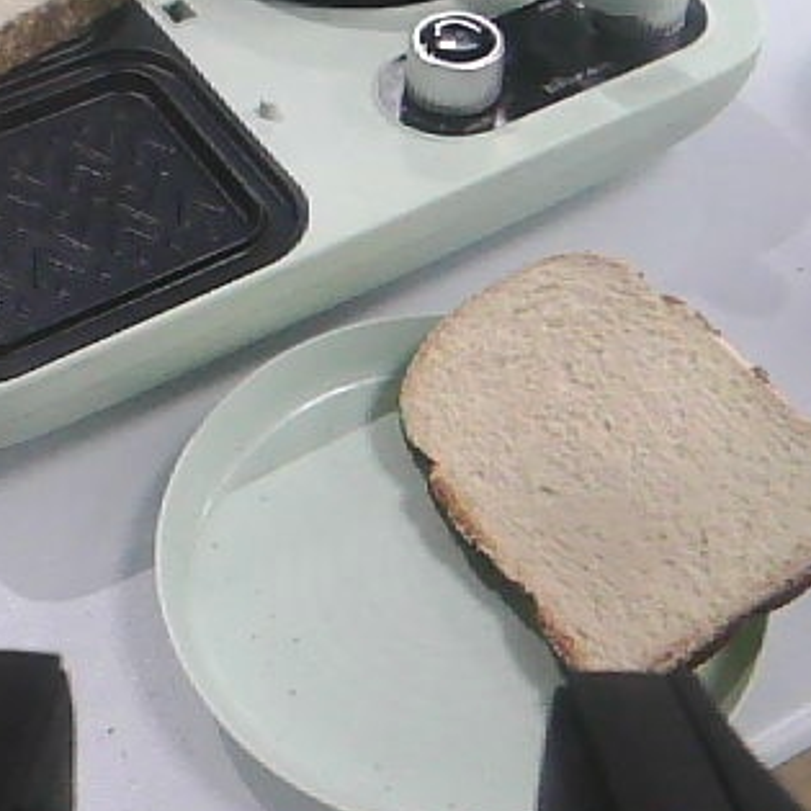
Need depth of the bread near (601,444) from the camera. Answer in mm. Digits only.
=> 393
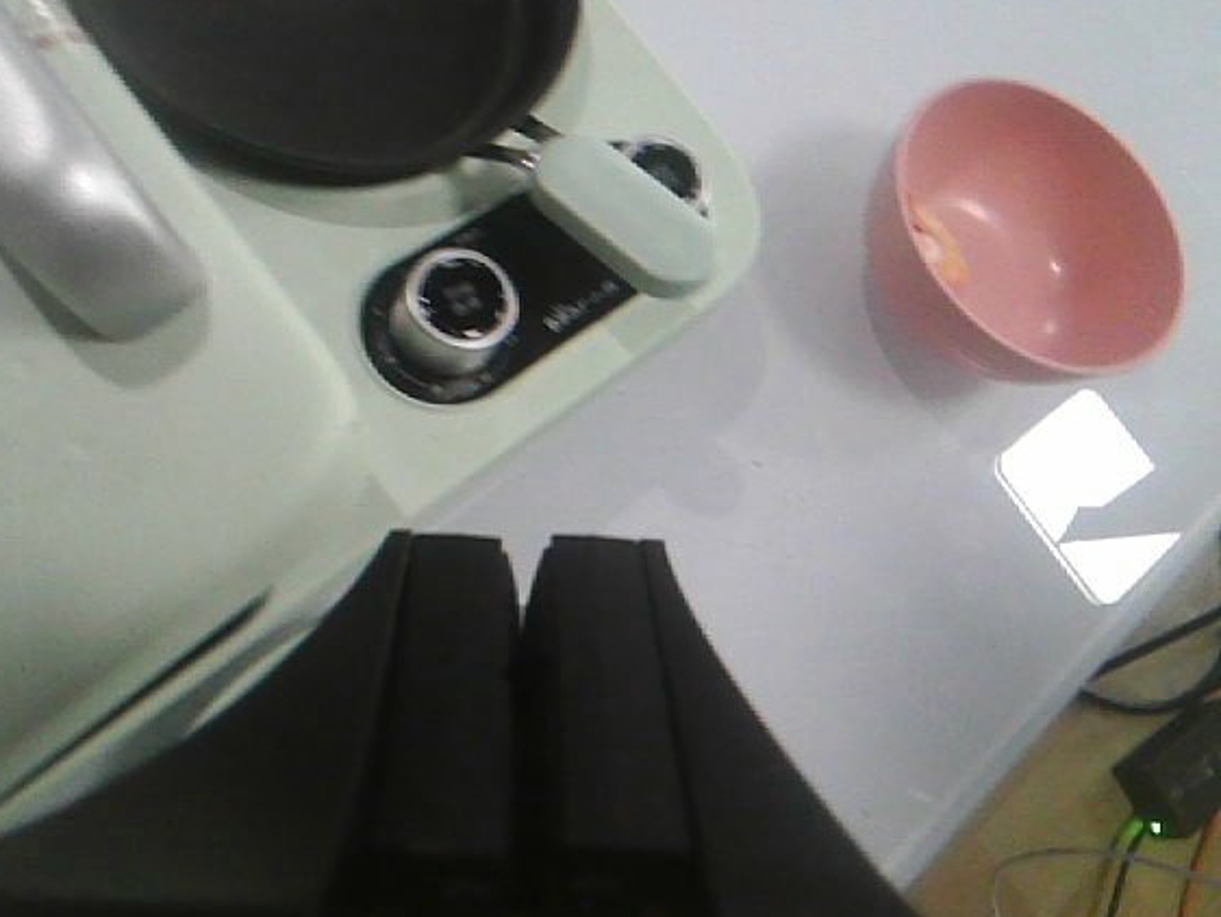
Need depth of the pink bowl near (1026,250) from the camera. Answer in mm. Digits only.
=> 476
